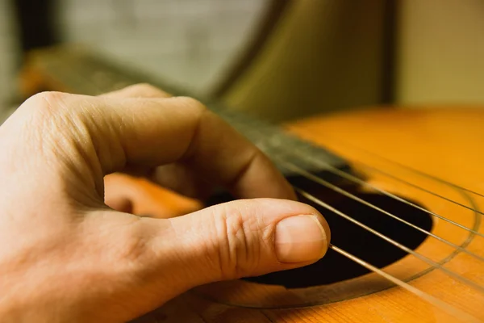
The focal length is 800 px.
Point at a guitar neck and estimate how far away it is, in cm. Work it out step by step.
Pixel: (118, 77)
Opposite edges: (31, 56), (348, 167)
Size in pixels = sqrt((348 - 31)**2 + (167 - 56)**2) = 336 px
True size ~ 25.0 cm
Distance from the camera = focal length * true size / size in pixels = 800 * 25.0 / 336 = 59.5 cm
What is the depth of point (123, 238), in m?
0.254
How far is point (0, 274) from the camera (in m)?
0.247
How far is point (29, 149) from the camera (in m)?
0.269
